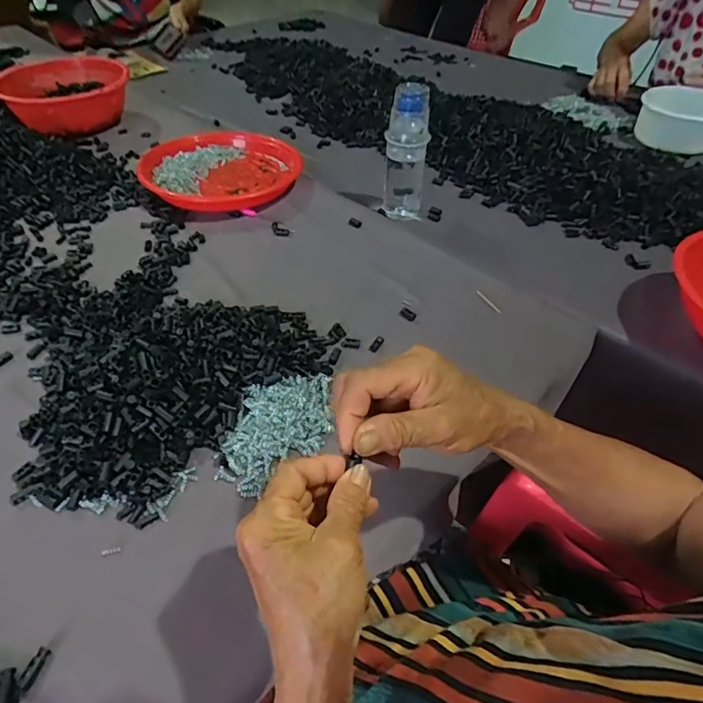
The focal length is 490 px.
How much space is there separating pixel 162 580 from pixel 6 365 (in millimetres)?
311

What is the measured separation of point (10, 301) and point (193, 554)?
0.404 metres

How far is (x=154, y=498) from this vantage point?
416 mm

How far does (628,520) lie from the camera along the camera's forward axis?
0.358m

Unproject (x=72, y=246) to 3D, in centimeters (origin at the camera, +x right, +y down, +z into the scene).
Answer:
(-38.4, -14.5, 66.9)

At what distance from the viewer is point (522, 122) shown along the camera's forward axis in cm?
86.3

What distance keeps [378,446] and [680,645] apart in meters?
0.175

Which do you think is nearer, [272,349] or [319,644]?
[319,644]

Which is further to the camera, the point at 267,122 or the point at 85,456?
the point at 267,122

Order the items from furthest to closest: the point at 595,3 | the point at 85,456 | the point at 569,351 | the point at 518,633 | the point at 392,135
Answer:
the point at 595,3, the point at 392,135, the point at 569,351, the point at 85,456, the point at 518,633

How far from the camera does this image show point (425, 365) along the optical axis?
29.6cm

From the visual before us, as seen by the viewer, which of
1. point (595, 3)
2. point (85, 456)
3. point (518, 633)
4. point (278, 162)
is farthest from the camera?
point (595, 3)

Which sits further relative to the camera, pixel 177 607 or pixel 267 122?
pixel 267 122

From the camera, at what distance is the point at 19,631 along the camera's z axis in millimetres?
344

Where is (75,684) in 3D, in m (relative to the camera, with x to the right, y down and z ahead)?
(-0.186, 0.225, 0.328)

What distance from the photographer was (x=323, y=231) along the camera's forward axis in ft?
2.370

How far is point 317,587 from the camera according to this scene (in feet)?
0.754

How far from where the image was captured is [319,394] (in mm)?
493

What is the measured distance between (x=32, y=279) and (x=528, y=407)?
0.606 metres

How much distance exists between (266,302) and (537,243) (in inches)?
16.42

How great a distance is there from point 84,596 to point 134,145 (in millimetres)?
808

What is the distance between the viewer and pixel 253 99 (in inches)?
45.66

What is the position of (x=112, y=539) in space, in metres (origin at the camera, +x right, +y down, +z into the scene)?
(-0.193, 0.152, 0.393)
